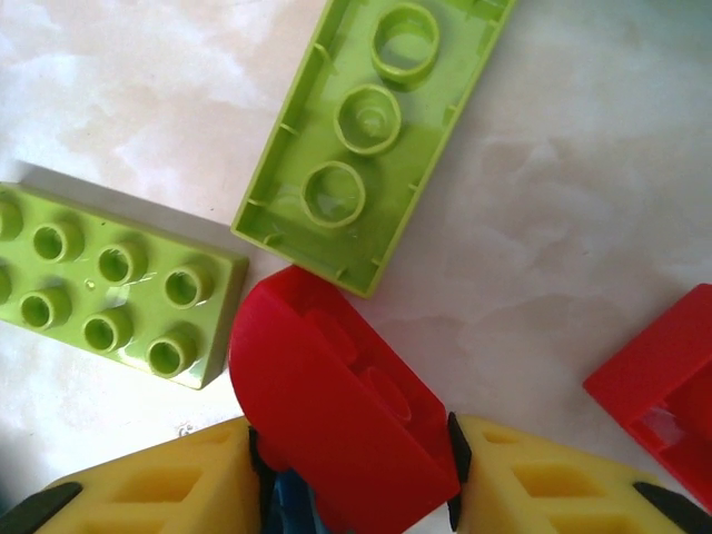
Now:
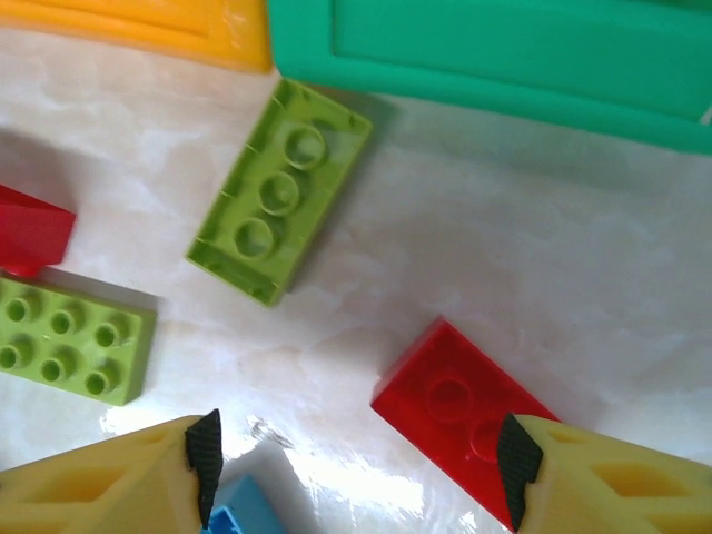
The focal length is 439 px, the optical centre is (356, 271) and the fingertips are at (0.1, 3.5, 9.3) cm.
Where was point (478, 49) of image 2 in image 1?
out of view
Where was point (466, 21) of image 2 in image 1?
out of view
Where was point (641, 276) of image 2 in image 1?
out of view
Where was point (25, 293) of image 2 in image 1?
[56, 216]
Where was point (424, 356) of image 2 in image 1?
out of view
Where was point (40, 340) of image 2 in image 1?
[82, 289]
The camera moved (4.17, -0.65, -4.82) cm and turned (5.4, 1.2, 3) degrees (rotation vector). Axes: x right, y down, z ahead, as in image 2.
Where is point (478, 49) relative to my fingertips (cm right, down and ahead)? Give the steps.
Match in image 1: out of view, so can't triangulate
Depth by eye ≈ 10.3 cm
Right of the camera = (x - centre x) * depth / focal length = (478 - 356) * 10.3 / 439 = 2.9 cm
Down from the camera = (y - centre y) * depth / focal length = (49 - 271) * 10.3 / 439 = -5.2 cm
Offset = (right, down, depth) - fingertips = (2.9, -5.2, 10.3) - (0.1, 3.5, 9.3) = (2.8, -8.7, 1.0) cm
Would closing now pinch that exact spot? no
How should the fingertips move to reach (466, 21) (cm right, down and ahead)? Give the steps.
Match in image 1: out of view, so can't triangulate
Depth by eye ≈ 10.0 cm
Right of the camera = (x - centre x) * depth / focal length = (466 - 356) * 10.0 / 439 = 2.5 cm
Down from the camera = (y - centre y) * depth / focal length = (21 - 271) * 10.0 / 439 = -5.7 cm
Offset = (right, down, depth) - fingertips = (2.5, -5.7, 10.0) - (0.1, 3.5, 9.3) = (2.4, -9.2, 0.7) cm
Would closing now pinch that exact spot? no
